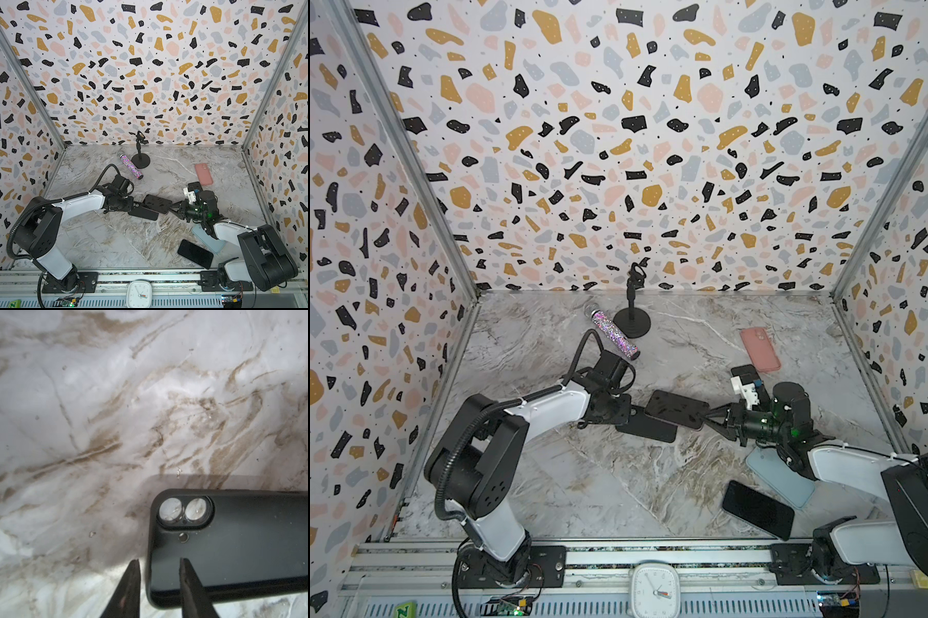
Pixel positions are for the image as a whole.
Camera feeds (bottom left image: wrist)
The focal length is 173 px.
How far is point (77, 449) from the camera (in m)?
0.099
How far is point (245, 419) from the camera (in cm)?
11.8
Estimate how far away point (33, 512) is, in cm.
9.9
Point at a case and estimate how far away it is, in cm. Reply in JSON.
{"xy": [251, 550], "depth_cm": 13.0}
